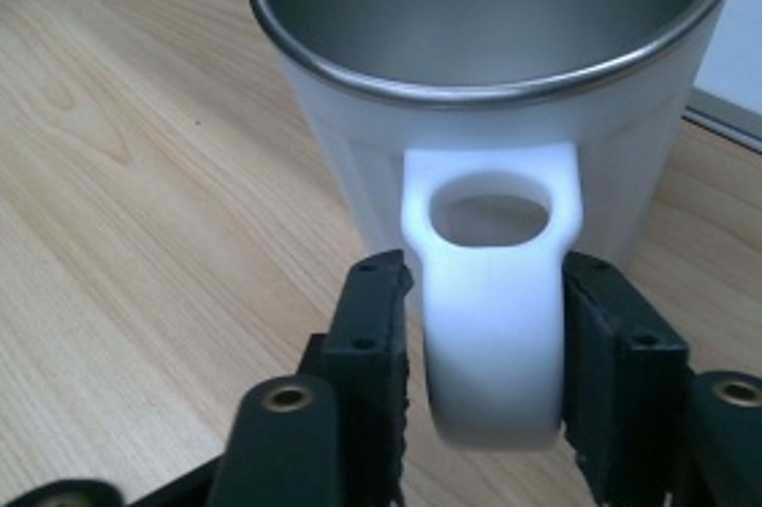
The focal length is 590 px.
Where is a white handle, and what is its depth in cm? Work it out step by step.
Position in the image: (489, 286)
Edge pixels: (489, 150), (500, 445)
Size in pixels = √((500 − 489)² + (445 − 150)²) = 295 px
Physical size ≈ 4.3 cm
Depth = focal length × physical size / size in pixels = 590 × 4.3 / 295 = 8.6 cm
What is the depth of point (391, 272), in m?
0.09
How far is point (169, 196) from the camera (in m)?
0.22
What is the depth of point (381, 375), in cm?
7.0
